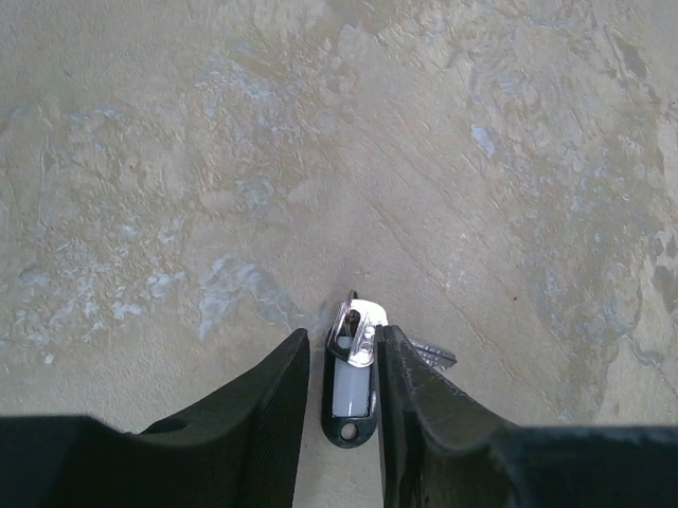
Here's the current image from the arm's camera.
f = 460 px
dist the surface at (x=554, y=105) to the surface at (x=299, y=475) - 8 in
the surface at (x=59, y=155) camera depth - 7 in
less depth (the surface at (x=551, y=71) vs the surface at (x=168, y=33)) - The surface at (x=168, y=33)
farther from viewpoint the surface at (x=554, y=105) vs the surface at (x=11, y=75) - The surface at (x=554, y=105)
Distance (the surface at (x=59, y=155), the surface at (x=551, y=71)) - 8 in
viewer distance to the surface at (x=28, y=225) - 6 in
